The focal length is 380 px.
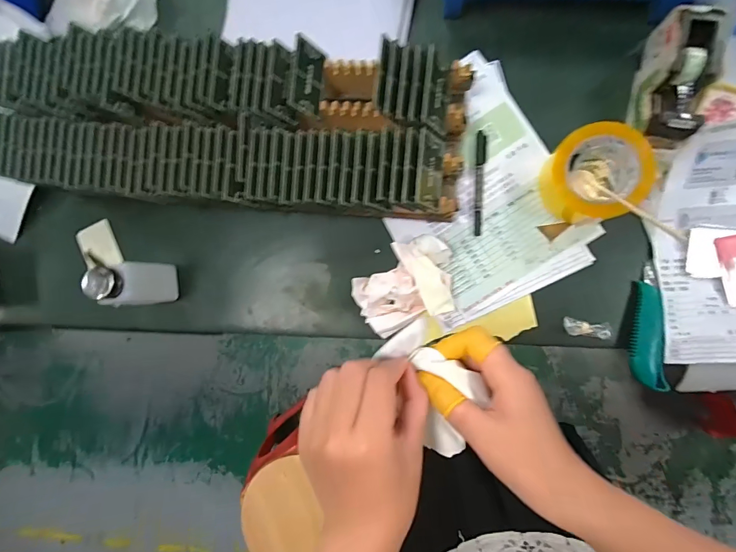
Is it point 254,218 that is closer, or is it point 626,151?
point 626,151

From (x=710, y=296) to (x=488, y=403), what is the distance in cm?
40.3

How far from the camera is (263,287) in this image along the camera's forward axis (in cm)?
57.4

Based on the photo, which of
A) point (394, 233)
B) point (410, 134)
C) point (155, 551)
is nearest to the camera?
point (410, 134)

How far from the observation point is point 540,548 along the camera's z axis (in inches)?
14.67

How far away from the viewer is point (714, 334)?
48.7 cm

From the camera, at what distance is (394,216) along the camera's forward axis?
546 millimetres

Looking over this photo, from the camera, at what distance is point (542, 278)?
51.6cm

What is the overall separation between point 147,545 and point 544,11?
184.7 cm

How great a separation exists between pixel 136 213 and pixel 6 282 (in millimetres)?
256

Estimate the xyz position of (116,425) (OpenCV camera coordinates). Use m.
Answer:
(-0.942, 0.562, 1.388)

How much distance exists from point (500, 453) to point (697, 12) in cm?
50.4

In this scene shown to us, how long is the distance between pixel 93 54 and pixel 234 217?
25.4 centimetres

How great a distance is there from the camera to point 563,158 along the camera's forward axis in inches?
18.37

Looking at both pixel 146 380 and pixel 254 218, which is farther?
pixel 146 380

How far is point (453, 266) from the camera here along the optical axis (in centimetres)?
52.9

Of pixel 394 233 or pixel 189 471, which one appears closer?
pixel 394 233

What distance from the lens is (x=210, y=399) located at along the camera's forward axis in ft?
4.393

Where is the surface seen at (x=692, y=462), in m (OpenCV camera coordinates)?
(0.961, 0.553, 1.159)

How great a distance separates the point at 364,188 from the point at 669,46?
1.216 feet

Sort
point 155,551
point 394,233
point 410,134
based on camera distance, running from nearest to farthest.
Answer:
point 410,134
point 394,233
point 155,551

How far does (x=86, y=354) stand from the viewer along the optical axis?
138.1 centimetres

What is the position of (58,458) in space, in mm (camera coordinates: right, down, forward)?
(-1160, 684, 1376)
